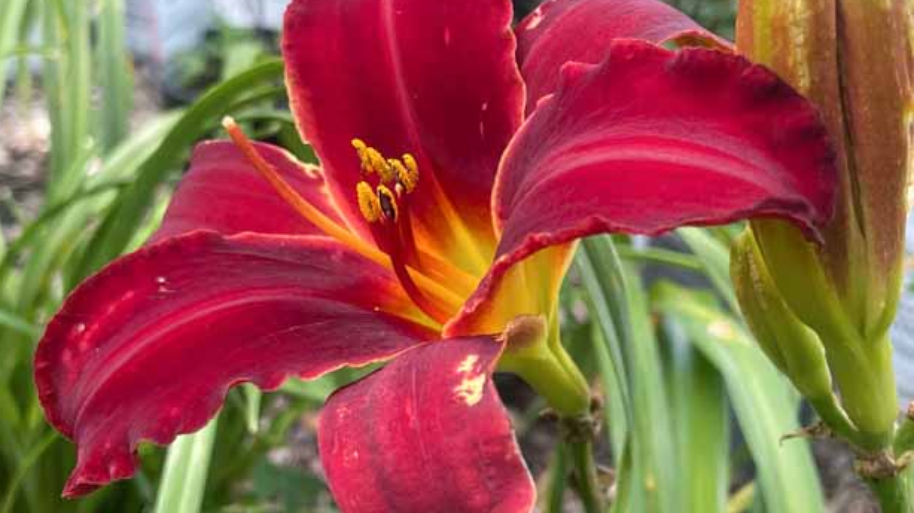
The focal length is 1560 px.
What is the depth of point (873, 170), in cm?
22.0
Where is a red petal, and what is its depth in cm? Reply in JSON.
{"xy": [204, 338], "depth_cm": 24.6}
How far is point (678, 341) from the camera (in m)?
0.364
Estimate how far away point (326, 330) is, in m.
0.253
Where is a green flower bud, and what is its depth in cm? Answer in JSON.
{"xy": [838, 67], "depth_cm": 21.7}
